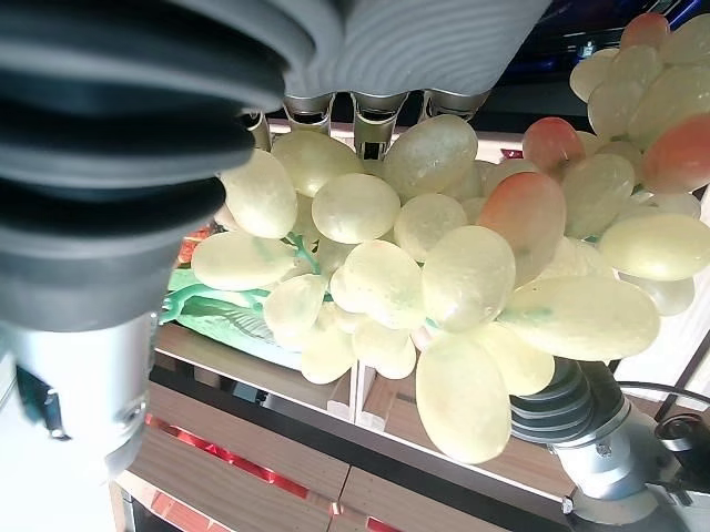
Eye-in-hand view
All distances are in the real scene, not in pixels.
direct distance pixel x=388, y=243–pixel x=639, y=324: 6.5 centimetres
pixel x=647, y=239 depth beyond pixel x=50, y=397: 2.3 centimetres
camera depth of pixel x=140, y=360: 8.5 centimetres
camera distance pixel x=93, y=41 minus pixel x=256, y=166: -5.3 centimetres
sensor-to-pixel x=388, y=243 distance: 10.1 centimetres
